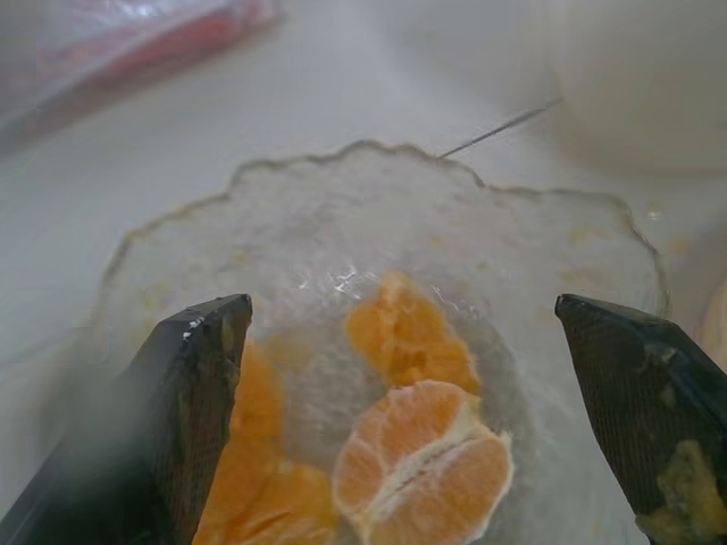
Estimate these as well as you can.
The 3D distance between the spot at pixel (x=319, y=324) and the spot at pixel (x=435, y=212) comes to 73 mm.
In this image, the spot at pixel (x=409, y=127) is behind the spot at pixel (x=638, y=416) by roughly 161 mm.
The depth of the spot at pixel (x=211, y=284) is 199 mm.
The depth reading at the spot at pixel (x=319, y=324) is 187 mm.
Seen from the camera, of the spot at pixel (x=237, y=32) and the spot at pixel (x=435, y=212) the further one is the spot at pixel (x=237, y=32).
